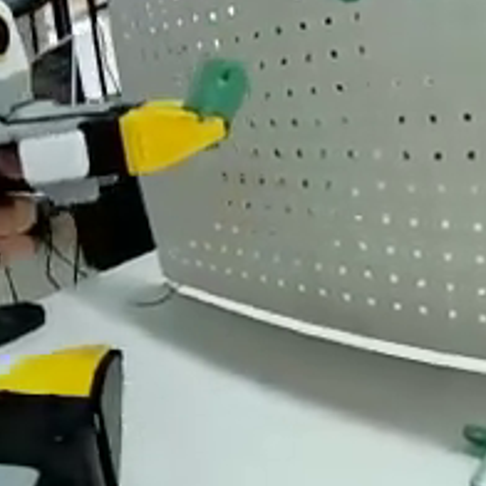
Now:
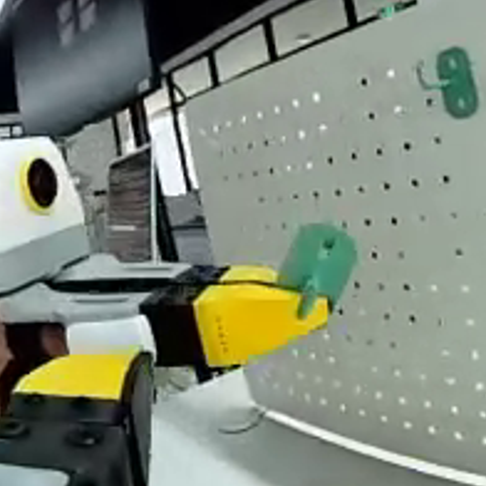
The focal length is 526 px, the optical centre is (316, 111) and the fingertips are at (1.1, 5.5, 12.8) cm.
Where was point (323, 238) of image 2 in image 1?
[221, 70]
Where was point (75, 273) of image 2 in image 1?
[22, 113]
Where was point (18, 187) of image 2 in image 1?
out of view
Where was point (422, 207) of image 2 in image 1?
[313, 79]
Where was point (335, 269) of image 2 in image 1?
[231, 94]
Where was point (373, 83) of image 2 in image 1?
out of view
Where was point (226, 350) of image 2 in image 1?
[144, 159]
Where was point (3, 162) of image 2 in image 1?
out of view
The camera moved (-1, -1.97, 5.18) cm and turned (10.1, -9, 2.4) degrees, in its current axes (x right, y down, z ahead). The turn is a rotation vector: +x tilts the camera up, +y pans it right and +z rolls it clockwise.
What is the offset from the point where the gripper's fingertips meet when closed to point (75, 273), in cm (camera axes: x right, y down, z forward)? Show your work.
Same point in image 1: (22, 113)
Lens distortion: too large to triangulate
Depth ≈ 22.1 cm
Right of the camera ≈ -11.4 cm
Down from the camera ≈ 7.7 cm
Offset = (right, down, depth) − fingertips = (-11.4, 7.7, 22.1) − (1.1, 5.5, 12.8) = (-12.5, 2.2, 9.3) cm
If I closed now, would that point be between the fingertips? no
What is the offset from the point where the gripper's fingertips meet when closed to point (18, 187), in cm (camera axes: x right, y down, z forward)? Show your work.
Same point in image 1: out of view, so can't triangulate
Depth ≈ 19.9 cm
Right of the camera ≈ -12.9 cm
Down from the camera ≈ 3.3 cm
Offset = (right, down, depth) − fingertips = (-12.9, 3.3, 19.9) − (1.1, 5.5, 12.8) = (-14.0, -2.2, 7.1) cm
If I closed now, would that point be between the fingertips? no
